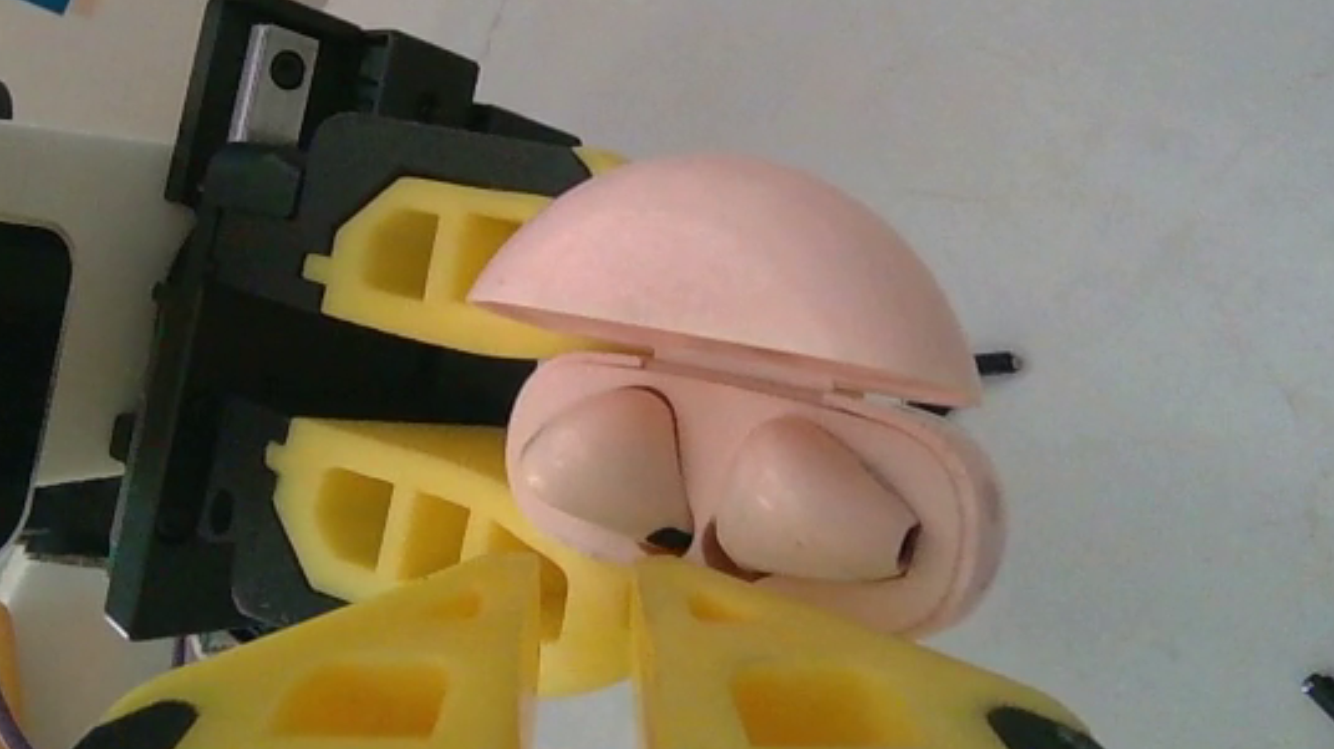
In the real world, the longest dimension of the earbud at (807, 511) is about 0.016 m.
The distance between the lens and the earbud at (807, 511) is 0.078 m.
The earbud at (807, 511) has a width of 0.011 m.
